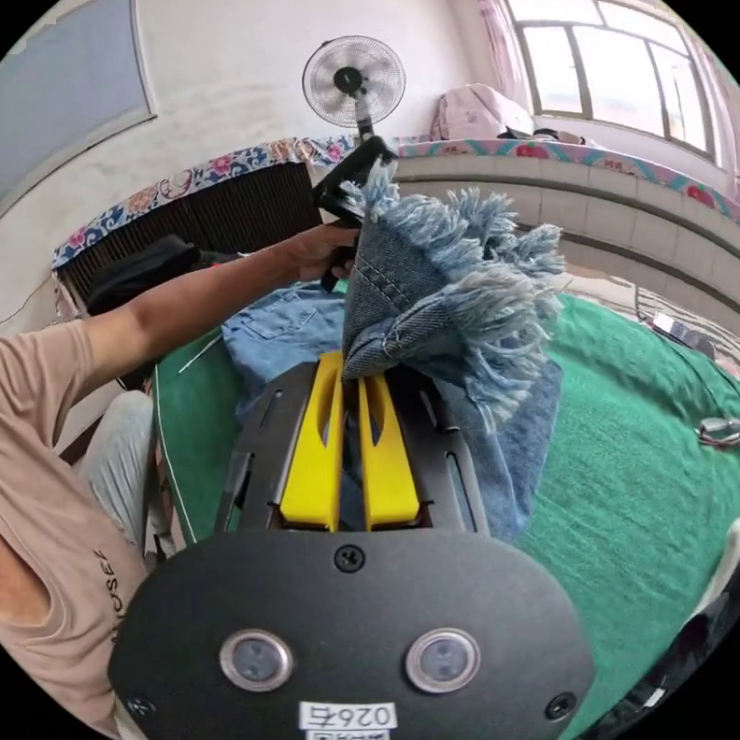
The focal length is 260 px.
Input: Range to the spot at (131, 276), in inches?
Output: Looks like 21.4 in.
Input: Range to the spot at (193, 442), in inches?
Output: Looks like 15.9 in.
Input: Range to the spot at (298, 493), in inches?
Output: Looks like 2.5 in.
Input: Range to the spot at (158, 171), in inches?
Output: Looks like 32.1 in.
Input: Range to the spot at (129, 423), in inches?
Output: Looks like 16.4 in.
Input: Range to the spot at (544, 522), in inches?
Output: Looks like 9.2 in.
